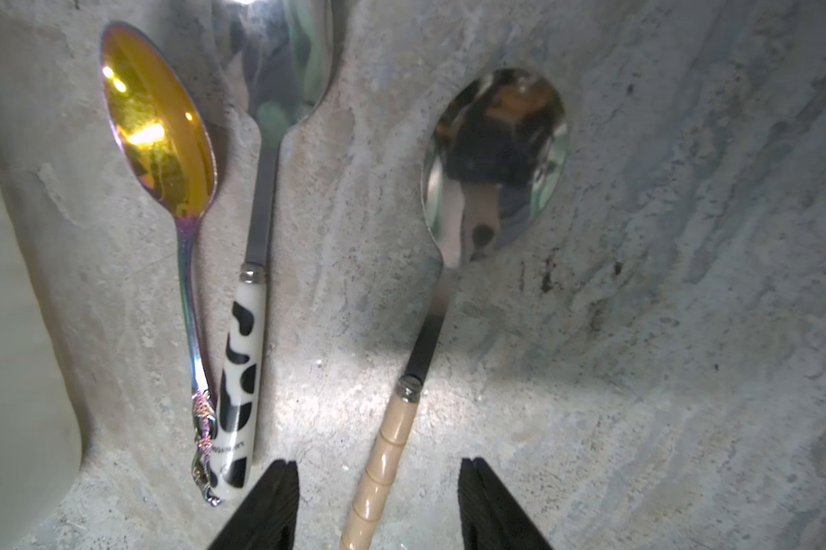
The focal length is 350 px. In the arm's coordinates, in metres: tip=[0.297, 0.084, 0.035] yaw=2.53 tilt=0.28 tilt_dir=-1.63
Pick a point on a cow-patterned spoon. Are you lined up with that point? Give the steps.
Cow-patterned spoon: pixel (241, 350)
Spot straight below the gripper: (379, 423)
Gap right in the image ≈ -0.047 m
Gap up in the image ≈ 0.022 m
Image right, in the arm's axes = (cos(yaw), sin(yaw)) = (cos(2.53), sin(2.53)) = (-0.819, 0.574)
Image up, in the arm's axes = (-sin(yaw), cos(yaw)) = (-0.574, -0.819)
Move = gap right · image right + gap up · image up = -0.047 · (-0.819, 0.574) + 0.022 · (-0.574, -0.819) = (0.026, -0.045) m
Goal = tip + move = (0.297, 0.084) + (0.026, -0.045) = (0.323, 0.039) m
Distance to move = √(0.026² + (-0.045)²) = 0.052 m
Lined up (within 0.02 m)? 0.052 ≥ 0.02, so no
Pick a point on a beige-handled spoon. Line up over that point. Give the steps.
Beige-handled spoon: pixel (391, 445)
Spot straight below the gripper: (379, 423)
Gap right in the image ≈ 0.005 m
Gap up in the image ≈ -0.007 m
Image right, in the arm's axes = (cos(yaw), sin(yaw)) = (cos(2.53), sin(2.53)) = (-0.819, 0.574)
Image up, in the arm's axes = (-sin(yaw), cos(yaw)) = (-0.574, -0.819)
Move = gap right · image right + gap up · image up = 0.005 · (-0.819, 0.574) + (-0.007) · (-0.574, -0.819) = (0.000, 0.009) m
Goal = tip + move = (0.297, 0.084) + (0.000, 0.009) = (0.297, 0.093) m
Distance to move = √(0.000² + 0.009²) = 0.009 m
Lined up already (within 0.02 m)? 0.009 < 0.02, so yes
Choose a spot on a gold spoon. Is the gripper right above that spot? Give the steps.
Gold spoon: pixel (158, 128)
Spot straight below the gripper: (379, 423)
Gap right in the image ≈ -0.064 m
Gap up in the image ≈ 0.087 m
Image right, in the arm's axes = (cos(yaw), sin(yaw)) = (cos(2.53), sin(2.53)) = (-0.819, 0.574)
Image up, in the arm's axes = (-sin(yaw), cos(yaw)) = (-0.574, -0.819)
Move = gap right · image right + gap up · image up = -0.064 · (-0.819, 0.574) + 0.087 · (-0.574, -0.819) = (0.002, -0.108) m
Goal = tip + move = (0.297, 0.084) + (0.002, -0.108) = (0.299, -0.024) m
Distance to move = √(0.002² + (-0.108)²) = 0.108 m
Lined up (within 0.02 m)? 0.108 ≥ 0.02, so no
